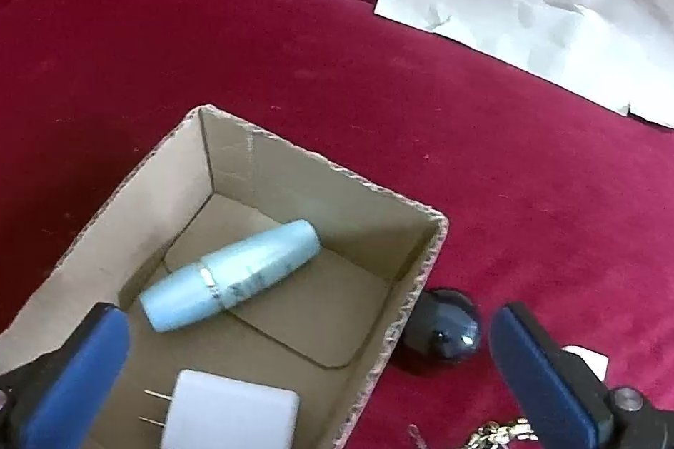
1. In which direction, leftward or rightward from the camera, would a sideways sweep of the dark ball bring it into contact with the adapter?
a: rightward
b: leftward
b
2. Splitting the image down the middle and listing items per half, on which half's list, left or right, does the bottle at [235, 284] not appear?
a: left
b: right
b
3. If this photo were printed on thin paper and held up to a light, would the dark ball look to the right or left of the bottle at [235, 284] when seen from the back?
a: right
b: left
b
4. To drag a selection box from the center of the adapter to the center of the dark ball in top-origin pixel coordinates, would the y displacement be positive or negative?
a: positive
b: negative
b
